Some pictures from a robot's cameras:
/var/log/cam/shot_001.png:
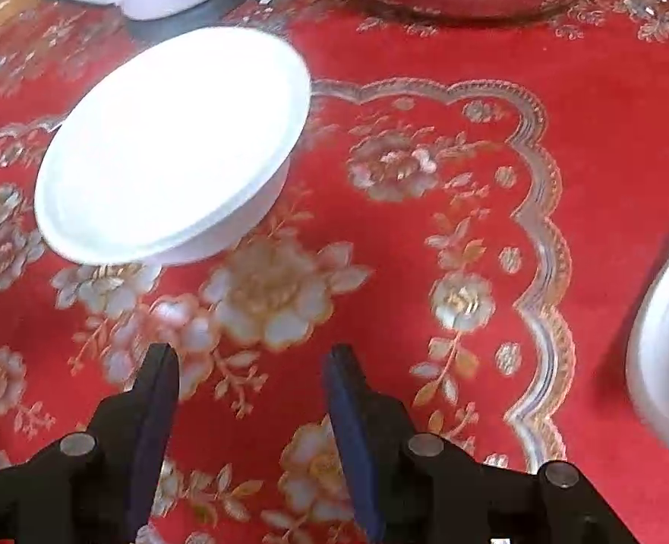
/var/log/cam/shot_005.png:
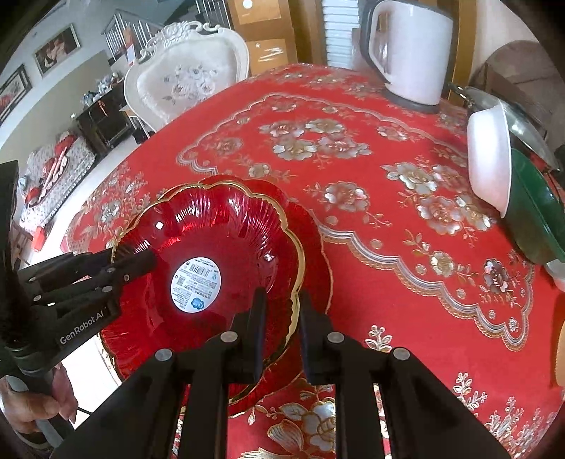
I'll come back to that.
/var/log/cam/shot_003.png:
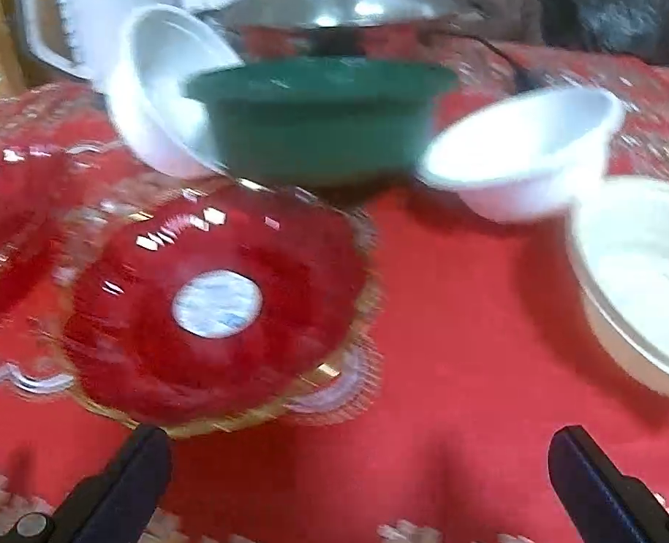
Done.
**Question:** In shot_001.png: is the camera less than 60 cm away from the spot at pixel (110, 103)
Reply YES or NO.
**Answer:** YES

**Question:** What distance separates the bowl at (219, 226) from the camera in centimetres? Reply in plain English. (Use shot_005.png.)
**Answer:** Along the camera's viewing axis, the bowl at (219, 226) is 16.8 cm out.

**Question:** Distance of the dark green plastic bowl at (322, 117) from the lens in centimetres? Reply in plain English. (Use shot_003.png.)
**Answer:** The picture puts the dark green plastic bowl at (322, 117) at a depth of 21.6 cm.

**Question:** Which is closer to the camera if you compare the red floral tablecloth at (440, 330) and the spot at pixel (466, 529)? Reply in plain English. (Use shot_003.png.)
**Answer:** Between the spot at pixel (466, 529) and the red floral tablecloth at (440, 330), the nearer to the camera turns out to be the spot at pixel (466, 529).

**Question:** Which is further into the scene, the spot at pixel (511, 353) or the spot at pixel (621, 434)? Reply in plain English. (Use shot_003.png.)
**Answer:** Of the spot at pixel (511, 353) and the spot at pixel (621, 434), the more remote from the camera is the spot at pixel (511, 353).

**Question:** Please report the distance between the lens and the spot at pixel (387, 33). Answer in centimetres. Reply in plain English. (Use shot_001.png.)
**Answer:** The camera's distance to the spot at pixel (387, 33) comes out to 28.6 cm.

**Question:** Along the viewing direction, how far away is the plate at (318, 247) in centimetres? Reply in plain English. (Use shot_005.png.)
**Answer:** The plate at (318, 247) lies at roughly 13.9 cm from the camera.

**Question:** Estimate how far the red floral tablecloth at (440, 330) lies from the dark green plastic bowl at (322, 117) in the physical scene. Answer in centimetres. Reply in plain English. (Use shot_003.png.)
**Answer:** The real-world distance between the dark green plastic bowl at (322, 117) and the red floral tablecloth at (440, 330) is approximately 12.0 cm.

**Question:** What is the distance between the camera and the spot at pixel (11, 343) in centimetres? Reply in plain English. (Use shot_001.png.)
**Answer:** The spot at pixel (11, 343) has a depth from the camera of 22.7 cm.

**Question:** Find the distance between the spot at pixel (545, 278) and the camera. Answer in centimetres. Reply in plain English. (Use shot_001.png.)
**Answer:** Seen from the camera, the spot at pixel (545, 278) lies at a depth of 18.9 cm.

